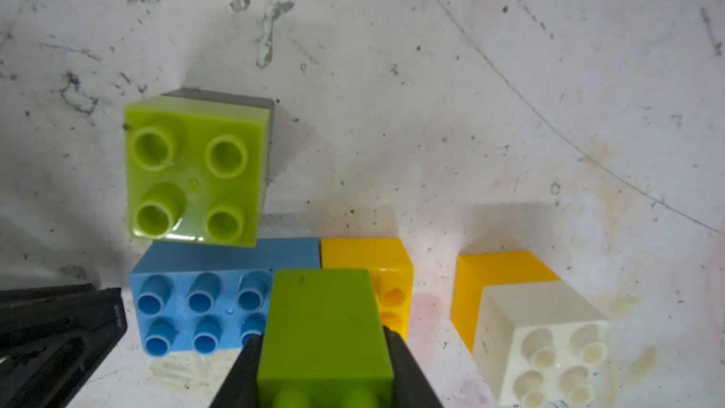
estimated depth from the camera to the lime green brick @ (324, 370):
3.2 inches
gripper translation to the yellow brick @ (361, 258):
right: 0.6 inches / up: 0.3 inches / forward: 1.2 inches
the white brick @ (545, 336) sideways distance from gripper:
right: 2.7 inches
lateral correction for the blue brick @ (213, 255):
left
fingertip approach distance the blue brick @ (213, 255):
0.9 inches
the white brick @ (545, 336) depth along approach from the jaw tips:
0.2 inches
